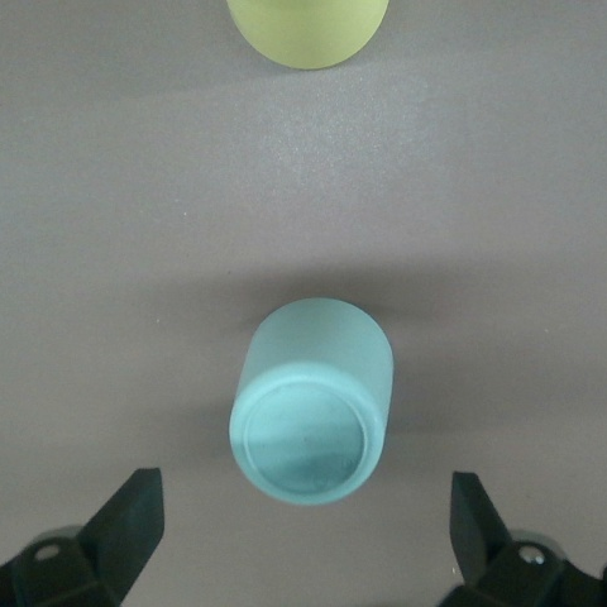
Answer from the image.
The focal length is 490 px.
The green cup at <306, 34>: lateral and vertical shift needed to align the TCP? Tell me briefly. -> Move 0.4 centimeters left and 16.4 centimeters up to align with the green cup at <306, 34>.
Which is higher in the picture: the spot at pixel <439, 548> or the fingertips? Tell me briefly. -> The fingertips are higher in the picture.
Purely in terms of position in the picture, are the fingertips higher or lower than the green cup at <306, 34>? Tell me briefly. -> The fingertips are lower in the picture.
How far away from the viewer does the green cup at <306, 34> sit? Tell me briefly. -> Looks like 19.7 centimeters.
